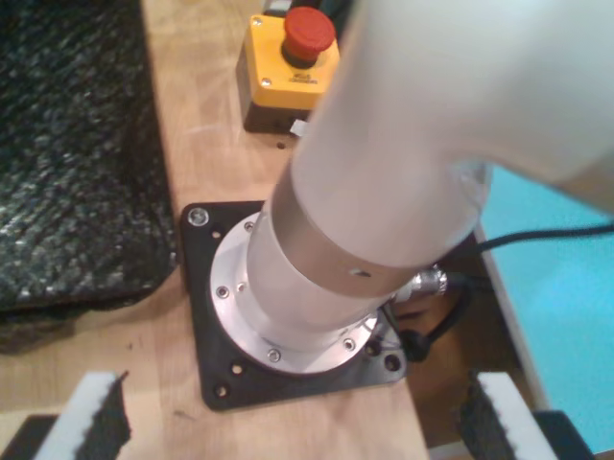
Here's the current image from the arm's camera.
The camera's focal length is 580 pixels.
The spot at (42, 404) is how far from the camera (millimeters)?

341

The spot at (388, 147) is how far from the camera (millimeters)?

197

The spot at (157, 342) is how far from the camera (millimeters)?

377

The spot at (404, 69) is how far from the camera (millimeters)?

171

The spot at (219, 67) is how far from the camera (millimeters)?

487

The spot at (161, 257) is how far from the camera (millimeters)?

303

